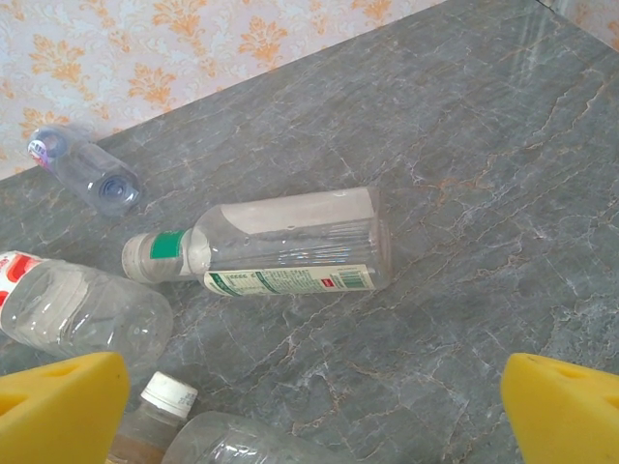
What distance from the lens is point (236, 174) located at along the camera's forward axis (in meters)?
0.380

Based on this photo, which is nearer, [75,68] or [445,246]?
[445,246]

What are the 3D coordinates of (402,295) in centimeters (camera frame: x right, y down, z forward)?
(6.3, 4.7, 26.7)

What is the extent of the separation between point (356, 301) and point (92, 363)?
8.20 inches

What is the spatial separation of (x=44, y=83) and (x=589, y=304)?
550 mm

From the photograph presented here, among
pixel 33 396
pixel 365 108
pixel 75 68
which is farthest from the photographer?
pixel 75 68

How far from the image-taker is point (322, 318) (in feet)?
0.893

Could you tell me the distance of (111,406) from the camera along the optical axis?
0.087m

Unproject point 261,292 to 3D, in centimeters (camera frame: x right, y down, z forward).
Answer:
(-3.7, 4.5, 26.9)

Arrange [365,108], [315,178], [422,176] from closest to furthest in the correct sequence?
1. [422,176]
2. [315,178]
3. [365,108]

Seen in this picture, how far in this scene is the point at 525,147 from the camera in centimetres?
31.1

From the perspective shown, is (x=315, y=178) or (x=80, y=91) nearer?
(x=315, y=178)

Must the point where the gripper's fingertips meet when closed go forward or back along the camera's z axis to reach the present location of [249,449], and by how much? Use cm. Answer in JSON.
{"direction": "forward", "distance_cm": 10.5}

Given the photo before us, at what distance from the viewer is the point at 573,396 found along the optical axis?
70 mm

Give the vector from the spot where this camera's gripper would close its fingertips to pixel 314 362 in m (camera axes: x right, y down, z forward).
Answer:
(0.001, 0.055, 0.163)

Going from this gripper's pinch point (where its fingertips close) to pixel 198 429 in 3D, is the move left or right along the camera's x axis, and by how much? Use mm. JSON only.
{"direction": "left", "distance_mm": 61}

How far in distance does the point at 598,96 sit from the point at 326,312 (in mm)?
297

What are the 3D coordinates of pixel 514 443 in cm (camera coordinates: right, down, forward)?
(11.0, 11.7, 20.5)

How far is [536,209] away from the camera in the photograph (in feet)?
0.912

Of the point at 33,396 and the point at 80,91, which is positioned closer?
the point at 33,396

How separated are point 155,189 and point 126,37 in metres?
0.171

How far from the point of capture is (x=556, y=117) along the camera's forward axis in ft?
1.051

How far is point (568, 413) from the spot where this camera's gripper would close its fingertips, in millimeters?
53

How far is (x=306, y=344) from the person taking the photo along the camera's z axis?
0.868ft

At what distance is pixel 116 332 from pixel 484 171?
298 mm

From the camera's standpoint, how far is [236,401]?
0.834 ft

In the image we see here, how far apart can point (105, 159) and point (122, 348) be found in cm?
20.2
